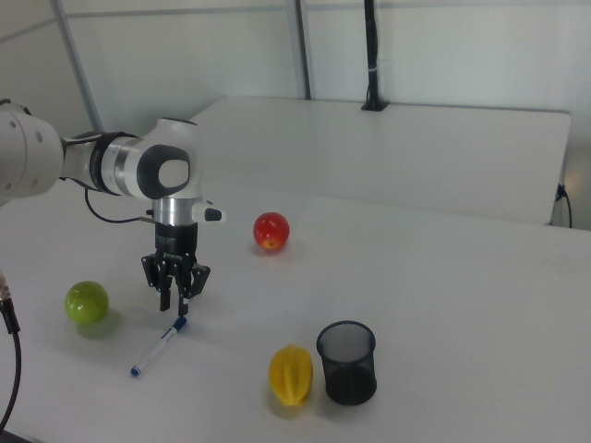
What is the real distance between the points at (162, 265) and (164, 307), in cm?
9.1
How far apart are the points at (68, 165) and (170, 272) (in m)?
0.27
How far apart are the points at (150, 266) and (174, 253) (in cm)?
8.5
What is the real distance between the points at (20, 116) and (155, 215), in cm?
34.0
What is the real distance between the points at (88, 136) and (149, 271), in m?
0.28
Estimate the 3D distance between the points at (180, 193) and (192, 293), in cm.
18.6
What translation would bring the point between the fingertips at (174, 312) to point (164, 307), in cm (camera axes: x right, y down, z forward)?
-1.8, -0.8, 0.2
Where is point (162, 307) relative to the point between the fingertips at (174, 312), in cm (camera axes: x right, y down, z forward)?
-2.0, -0.9, -0.4
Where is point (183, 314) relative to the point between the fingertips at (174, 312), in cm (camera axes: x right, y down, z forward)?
2.0, 0.1, -1.5
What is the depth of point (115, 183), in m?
0.89
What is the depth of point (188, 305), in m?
1.04
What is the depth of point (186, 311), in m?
1.04
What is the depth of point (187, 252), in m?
1.00
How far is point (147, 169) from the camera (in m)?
0.87
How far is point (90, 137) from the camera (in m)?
0.92
